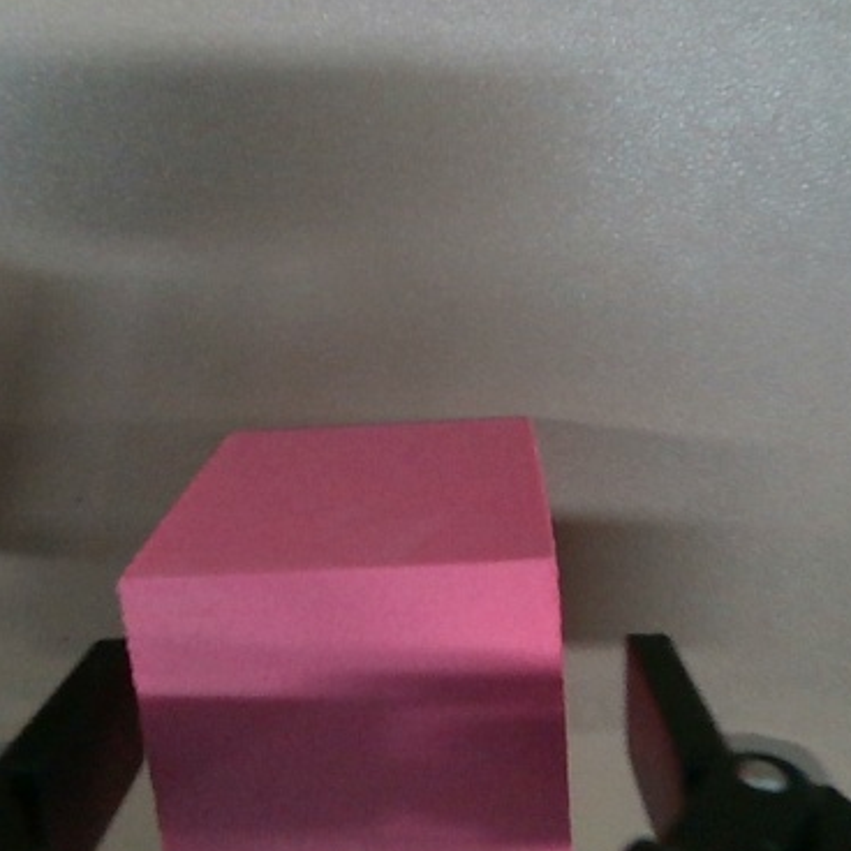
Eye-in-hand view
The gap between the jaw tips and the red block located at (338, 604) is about 0.049 m.
